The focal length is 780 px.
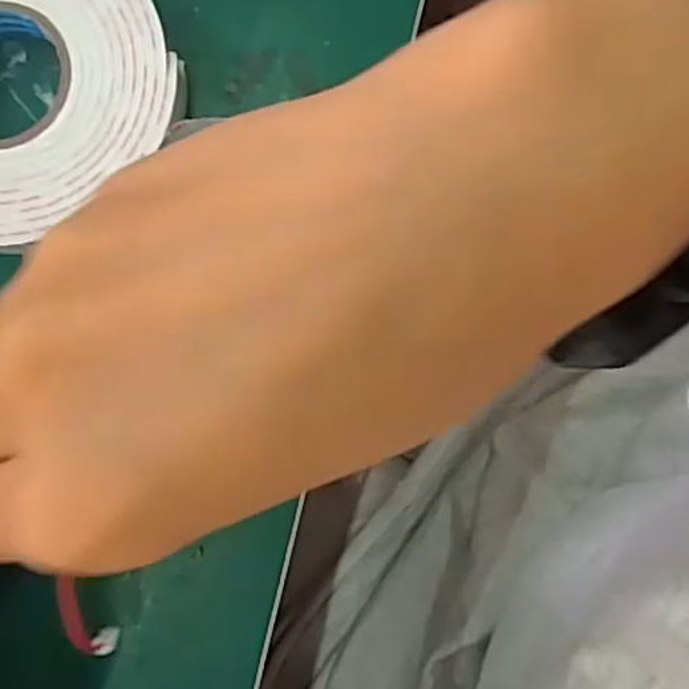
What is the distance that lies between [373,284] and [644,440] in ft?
0.792

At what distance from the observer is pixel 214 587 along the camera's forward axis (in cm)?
23.5

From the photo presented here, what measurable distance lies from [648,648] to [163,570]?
0.431 feet

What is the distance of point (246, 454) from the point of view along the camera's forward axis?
100 mm

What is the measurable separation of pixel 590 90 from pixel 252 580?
0.177 metres

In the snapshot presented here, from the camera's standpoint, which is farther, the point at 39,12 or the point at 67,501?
the point at 39,12

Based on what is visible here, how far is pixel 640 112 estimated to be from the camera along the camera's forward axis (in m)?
0.104

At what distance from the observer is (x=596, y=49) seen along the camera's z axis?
0.103m

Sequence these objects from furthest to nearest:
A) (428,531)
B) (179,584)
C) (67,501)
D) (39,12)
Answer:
(428,531)
(179,584)
(39,12)
(67,501)

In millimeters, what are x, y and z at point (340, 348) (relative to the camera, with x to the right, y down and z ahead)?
(-1, 0, 100)

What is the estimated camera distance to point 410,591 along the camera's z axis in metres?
0.380

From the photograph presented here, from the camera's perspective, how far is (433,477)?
0.391 metres

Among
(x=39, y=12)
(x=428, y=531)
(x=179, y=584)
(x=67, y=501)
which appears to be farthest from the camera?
(x=428, y=531)

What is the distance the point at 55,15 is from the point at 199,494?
17.3cm

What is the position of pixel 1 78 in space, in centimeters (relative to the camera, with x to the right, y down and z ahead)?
(-10.8, -8.4, 23.0)

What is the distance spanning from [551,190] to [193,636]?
186 millimetres

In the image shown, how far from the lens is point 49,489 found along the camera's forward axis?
9.6 centimetres

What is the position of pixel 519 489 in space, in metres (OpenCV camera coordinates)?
(0.074, 0.061, 0.351)

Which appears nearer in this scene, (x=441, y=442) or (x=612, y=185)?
(x=612, y=185)

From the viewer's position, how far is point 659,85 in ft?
0.344

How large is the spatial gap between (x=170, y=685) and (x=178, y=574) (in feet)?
0.109

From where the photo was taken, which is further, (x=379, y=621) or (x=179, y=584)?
(x=379, y=621)

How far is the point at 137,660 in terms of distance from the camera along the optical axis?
236mm
